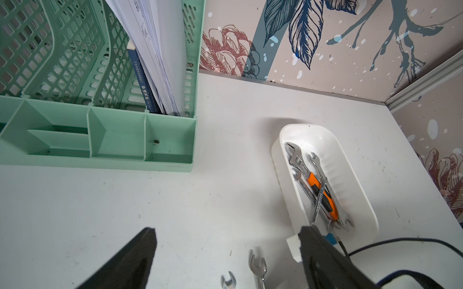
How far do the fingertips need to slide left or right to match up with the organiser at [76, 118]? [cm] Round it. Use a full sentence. To be in line with the organiser at [76, 118], the fingertips should slide 26cm left.
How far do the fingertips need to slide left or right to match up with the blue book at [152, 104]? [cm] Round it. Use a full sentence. To be in line with the blue book at [152, 104], the fingertips should slide 13cm left.
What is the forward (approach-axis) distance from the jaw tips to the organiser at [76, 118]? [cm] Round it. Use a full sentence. The axial distance from the jaws to the organiser at [76, 118] is 20cm.
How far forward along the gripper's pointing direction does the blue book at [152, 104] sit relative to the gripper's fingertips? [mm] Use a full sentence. Moving straight along its axis, the tool tip reaches the level of the blue book at [152, 104] after 204mm.
